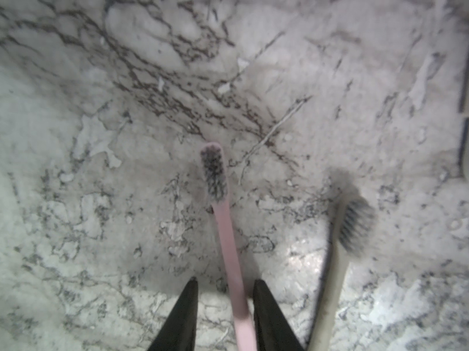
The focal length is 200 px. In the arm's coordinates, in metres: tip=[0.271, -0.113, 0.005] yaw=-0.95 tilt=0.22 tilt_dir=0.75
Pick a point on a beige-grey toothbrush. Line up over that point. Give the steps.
Beige-grey toothbrush: pixel (333, 289)
Where the gripper would land: (221, 290)
Error right in the picture ≈ 0.050 m
Error up in the picture ≈ 0.006 m
Picture right, in the arm's axes = (cos(yaw), sin(yaw)) = (cos(-0.95), sin(-0.95)) = (0.582, -0.813)
Picture up, in the arm's axes = (-sin(yaw), cos(yaw)) = (0.813, 0.582)
Move = error right × picture right + error up × picture up = 0.050 × (0.582, -0.813) + 0.006 × (0.813, 0.582) = (0.034, -0.037) m
Target = tip + move = (0.271, -0.113) + (0.034, -0.037) = (0.305, -0.150) m
Length of the move = √(0.034² + (-0.037)²) = 0.050 m
Lined up before moving (within 0.02 m)? 0.050 ≥ 0.02, so no
